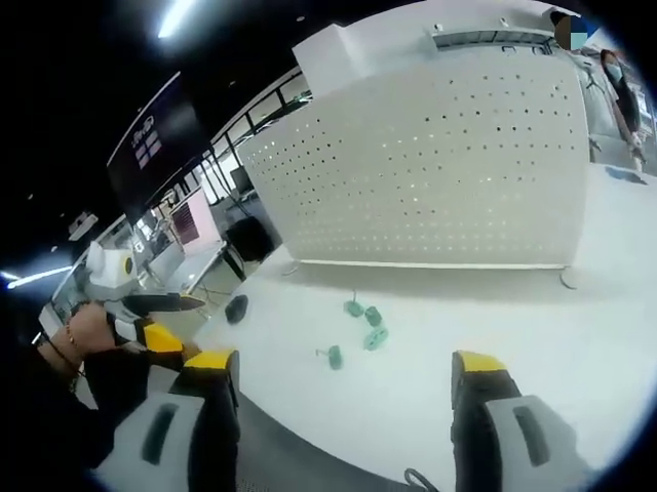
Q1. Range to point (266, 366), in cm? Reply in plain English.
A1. The distance between the lens and point (266, 366) is 35 cm.

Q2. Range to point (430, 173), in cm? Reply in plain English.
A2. The distance between the lens and point (430, 173) is 31 cm.

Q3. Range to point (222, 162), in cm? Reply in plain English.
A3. The distance between the lens and point (222, 162) is 491 cm.

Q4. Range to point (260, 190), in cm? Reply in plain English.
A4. The distance between the lens and point (260, 190) is 52 cm.

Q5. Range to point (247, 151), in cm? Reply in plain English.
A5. The distance between the lens and point (247, 151) is 45 cm.

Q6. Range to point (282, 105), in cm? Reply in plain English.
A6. The distance between the lens and point (282, 105) is 334 cm.

